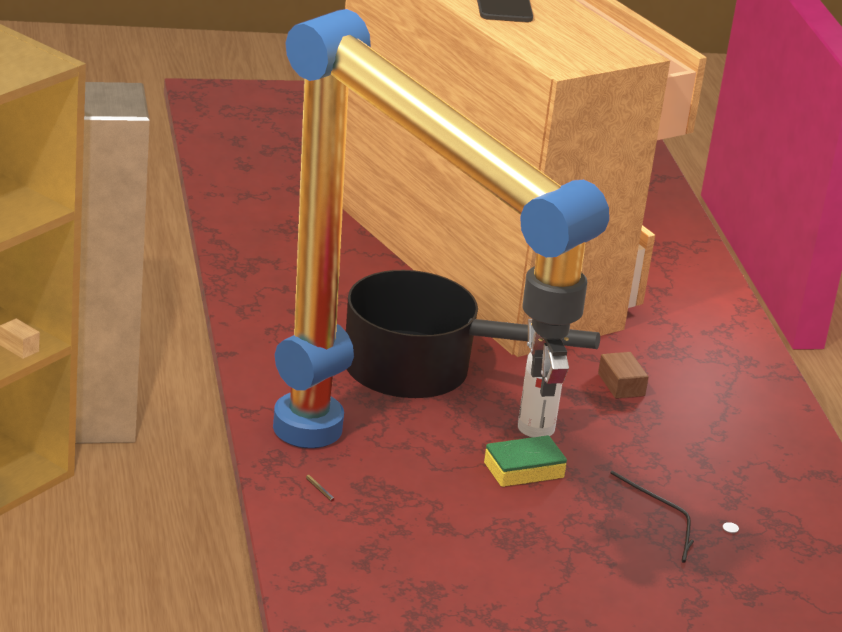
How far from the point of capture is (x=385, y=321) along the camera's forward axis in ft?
9.903

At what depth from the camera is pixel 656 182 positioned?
350.3 centimetres

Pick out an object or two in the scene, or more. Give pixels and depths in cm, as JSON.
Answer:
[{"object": "coin", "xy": [730, 527], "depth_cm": 271.4}]

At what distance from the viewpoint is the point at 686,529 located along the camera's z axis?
270.1 cm

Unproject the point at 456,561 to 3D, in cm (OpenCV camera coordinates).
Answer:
(4.1, 28.4, 260.3)

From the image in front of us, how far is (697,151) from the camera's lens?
5265 millimetres

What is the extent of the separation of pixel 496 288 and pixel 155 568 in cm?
97.5

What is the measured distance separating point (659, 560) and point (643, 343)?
499 millimetres

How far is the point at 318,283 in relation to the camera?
2.674 m

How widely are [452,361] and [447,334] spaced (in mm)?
47

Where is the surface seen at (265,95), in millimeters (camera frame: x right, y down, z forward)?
(-251, -357, 3634)

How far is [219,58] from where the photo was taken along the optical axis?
5.441 m

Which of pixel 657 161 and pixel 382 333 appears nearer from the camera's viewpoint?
pixel 382 333

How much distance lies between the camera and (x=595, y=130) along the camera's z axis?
9.462ft

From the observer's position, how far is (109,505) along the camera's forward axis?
3.825m

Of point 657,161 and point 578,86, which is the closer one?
point 578,86

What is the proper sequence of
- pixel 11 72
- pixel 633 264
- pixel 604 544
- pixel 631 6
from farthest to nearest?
pixel 631 6 → pixel 11 72 → pixel 633 264 → pixel 604 544

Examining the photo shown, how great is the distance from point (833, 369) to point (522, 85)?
1788 mm
